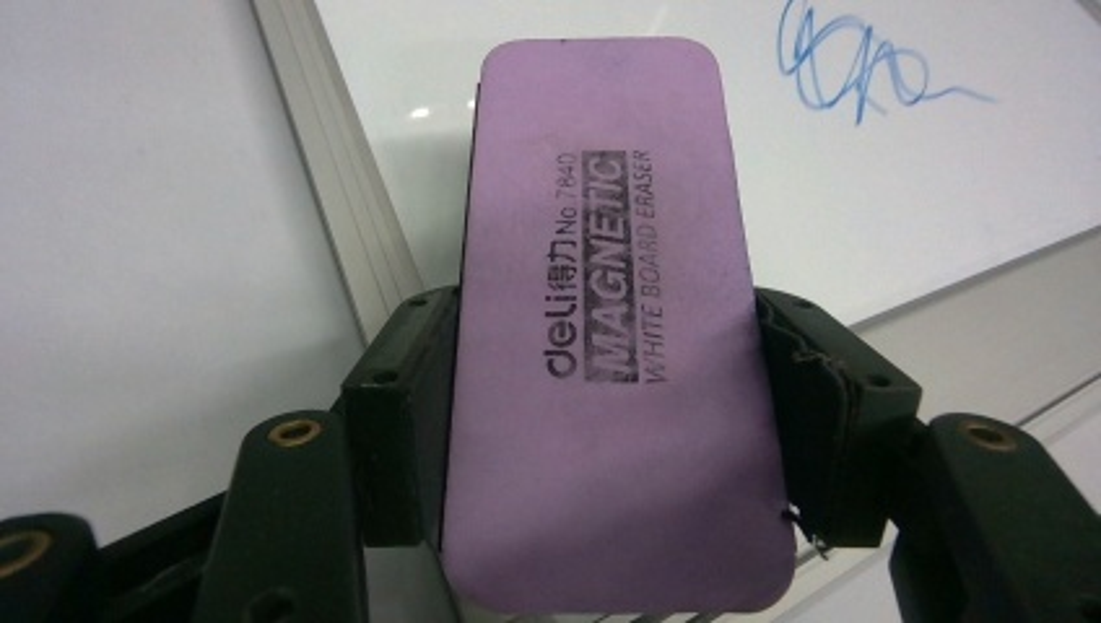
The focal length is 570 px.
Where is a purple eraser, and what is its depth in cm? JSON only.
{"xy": [616, 499], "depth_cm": 8.1}
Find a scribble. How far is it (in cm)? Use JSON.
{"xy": [847, 32], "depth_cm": 24.9}
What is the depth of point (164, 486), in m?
0.115
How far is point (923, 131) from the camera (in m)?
0.232
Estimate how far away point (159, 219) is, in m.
0.138
